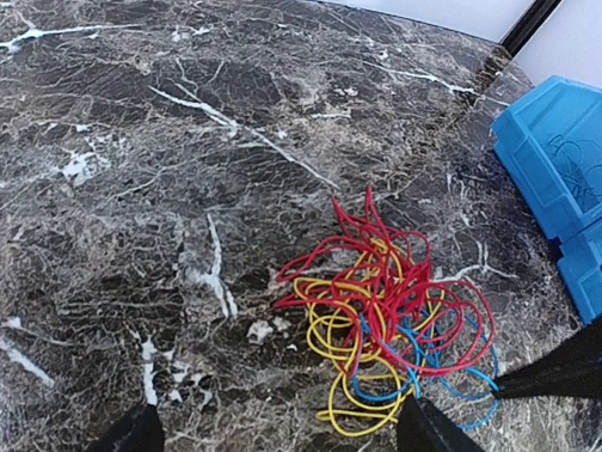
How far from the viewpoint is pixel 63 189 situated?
0.762 ft

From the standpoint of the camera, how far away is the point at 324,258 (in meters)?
0.282

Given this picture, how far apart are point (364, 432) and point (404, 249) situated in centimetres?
14.3

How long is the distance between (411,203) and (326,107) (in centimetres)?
11.5

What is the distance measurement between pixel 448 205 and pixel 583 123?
33.3 cm

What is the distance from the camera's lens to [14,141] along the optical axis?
23.1 centimetres

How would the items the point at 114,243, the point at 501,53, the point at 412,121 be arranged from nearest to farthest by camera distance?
the point at 114,243
the point at 412,121
the point at 501,53

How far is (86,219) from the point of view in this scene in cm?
22.9

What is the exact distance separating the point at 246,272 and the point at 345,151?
0.477 ft

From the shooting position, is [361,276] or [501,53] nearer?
[361,276]

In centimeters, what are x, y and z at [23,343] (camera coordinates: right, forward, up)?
(-14.9, 18.1, -6.6)

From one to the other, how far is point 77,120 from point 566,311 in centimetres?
47.8

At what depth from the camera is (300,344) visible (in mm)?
245

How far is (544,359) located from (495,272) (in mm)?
170

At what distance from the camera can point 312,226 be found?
291 mm

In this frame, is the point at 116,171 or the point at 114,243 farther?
the point at 116,171

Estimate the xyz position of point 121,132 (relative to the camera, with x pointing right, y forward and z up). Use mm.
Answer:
(-128, 269, 67)

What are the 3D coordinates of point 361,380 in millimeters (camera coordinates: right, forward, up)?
(39, 247, -98)

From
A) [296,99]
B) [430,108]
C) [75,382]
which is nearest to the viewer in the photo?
[75,382]

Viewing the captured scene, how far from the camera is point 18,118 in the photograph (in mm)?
240

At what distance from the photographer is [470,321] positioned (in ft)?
0.991

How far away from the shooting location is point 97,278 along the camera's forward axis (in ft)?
0.709

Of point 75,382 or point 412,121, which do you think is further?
point 412,121
